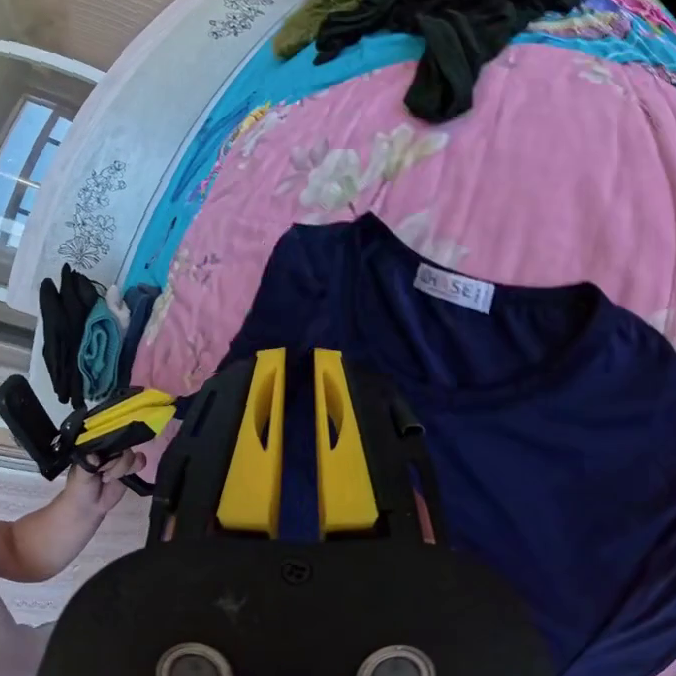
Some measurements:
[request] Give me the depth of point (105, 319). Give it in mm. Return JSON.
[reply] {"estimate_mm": 449}
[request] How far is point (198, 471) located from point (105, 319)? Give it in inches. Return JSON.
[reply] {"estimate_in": 23.3}
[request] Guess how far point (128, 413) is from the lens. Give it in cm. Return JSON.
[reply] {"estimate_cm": 20.1}
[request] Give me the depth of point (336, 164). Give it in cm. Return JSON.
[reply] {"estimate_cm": 26.0}
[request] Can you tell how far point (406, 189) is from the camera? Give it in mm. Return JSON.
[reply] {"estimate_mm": 204}
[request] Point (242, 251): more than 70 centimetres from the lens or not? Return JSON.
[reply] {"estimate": false}
